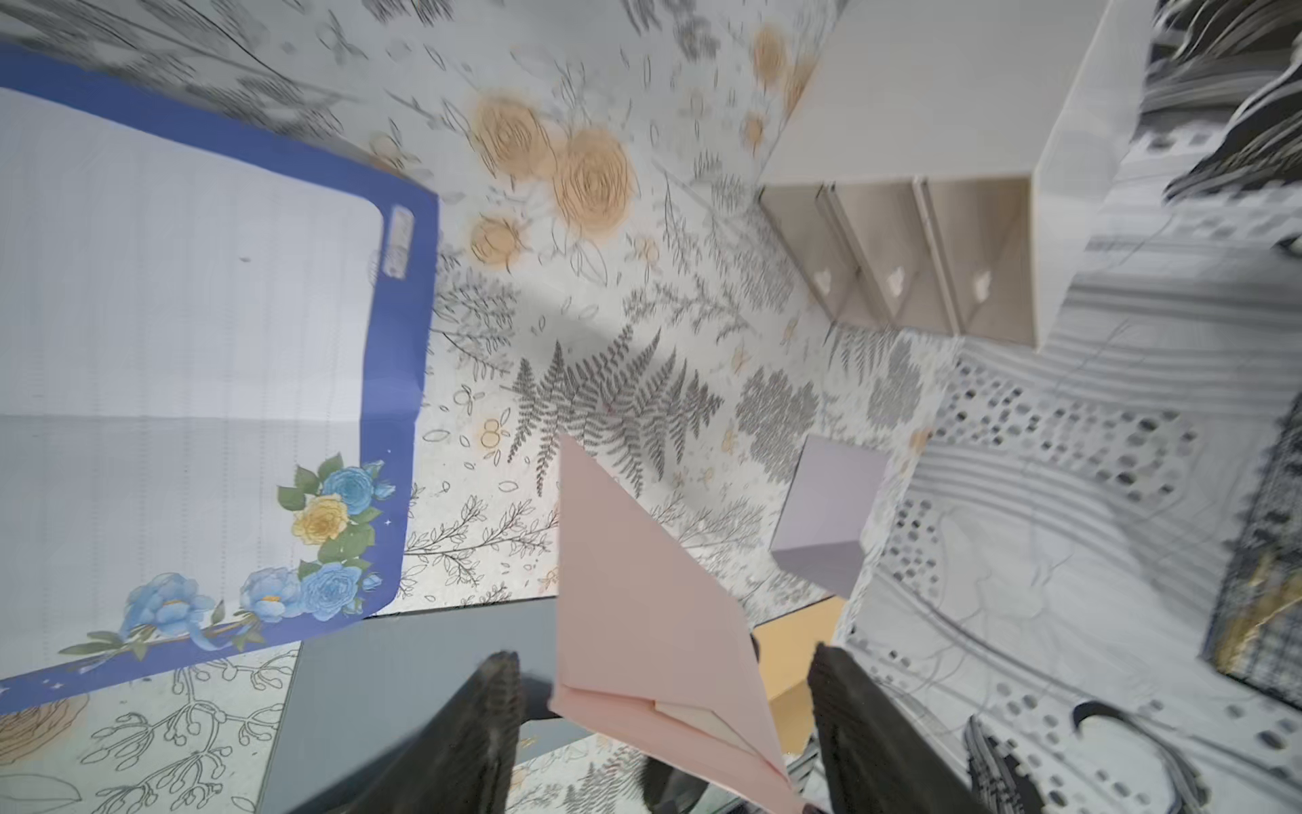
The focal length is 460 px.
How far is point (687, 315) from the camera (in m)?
0.284
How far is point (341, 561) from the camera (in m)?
0.191
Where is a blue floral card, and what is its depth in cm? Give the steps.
Position in the image: (219, 264)
Edges: (219, 116), (219, 656)
Size in the image = 656 - 116 = 540 px
Physical size: about 17.5 cm
Depth = focal length * physical size / size in the image = 460 * 17.5 / 540 = 14.9 cm
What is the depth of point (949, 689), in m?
0.646
